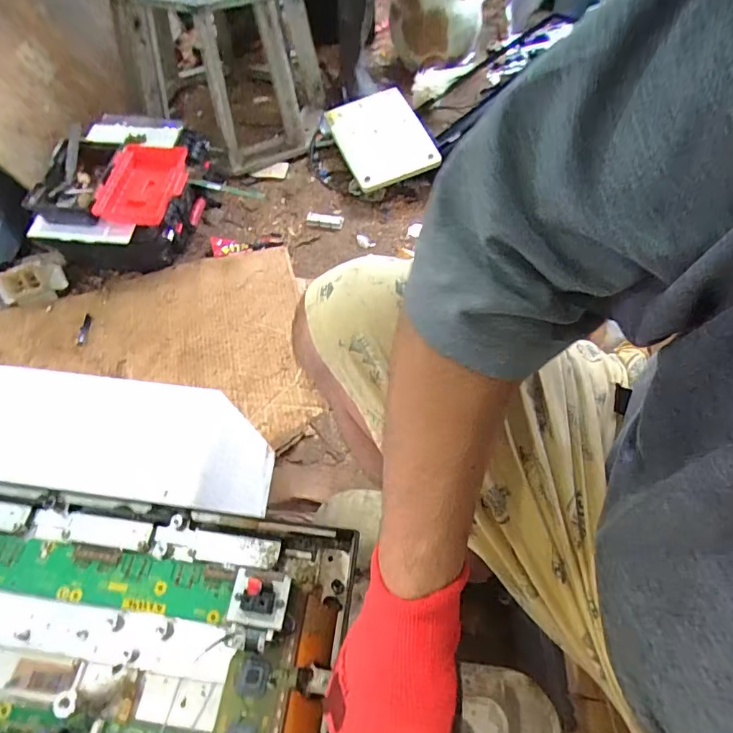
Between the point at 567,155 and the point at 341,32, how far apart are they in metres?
1.274

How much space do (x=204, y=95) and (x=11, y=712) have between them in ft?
4.327

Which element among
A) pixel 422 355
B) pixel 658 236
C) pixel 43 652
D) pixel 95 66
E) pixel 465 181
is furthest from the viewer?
pixel 95 66

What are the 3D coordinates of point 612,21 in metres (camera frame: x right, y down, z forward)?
(0.097, -0.136, 0.185)

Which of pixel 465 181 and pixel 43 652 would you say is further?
pixel 43 652

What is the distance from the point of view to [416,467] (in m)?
0.261

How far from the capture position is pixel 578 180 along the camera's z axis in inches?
8.35

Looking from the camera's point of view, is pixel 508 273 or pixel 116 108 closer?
pixel 508 273

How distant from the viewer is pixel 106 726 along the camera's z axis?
341 millimetres

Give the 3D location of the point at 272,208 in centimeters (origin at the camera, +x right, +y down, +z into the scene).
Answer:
(-22.7, -38.1, 113.0)

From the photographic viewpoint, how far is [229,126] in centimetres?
107.6

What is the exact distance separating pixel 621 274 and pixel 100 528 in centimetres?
44.6

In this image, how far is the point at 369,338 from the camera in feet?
1.099

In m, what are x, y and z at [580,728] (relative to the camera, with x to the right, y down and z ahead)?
(0.195, 0.329, 0.428)

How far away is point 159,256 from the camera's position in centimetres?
96.6

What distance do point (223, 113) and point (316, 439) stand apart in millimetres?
786

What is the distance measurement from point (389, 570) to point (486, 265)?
0.173 meters

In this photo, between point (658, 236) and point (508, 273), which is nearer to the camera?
point (658, 236)

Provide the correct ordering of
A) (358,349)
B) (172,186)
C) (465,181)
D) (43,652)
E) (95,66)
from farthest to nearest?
(95,66) → (172,186) → (43,652) → (358,349) → (465,181)

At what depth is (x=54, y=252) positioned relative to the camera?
1.024m

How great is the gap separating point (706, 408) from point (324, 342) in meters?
0.234

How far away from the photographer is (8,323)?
0.961m

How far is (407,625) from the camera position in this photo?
25.0cm
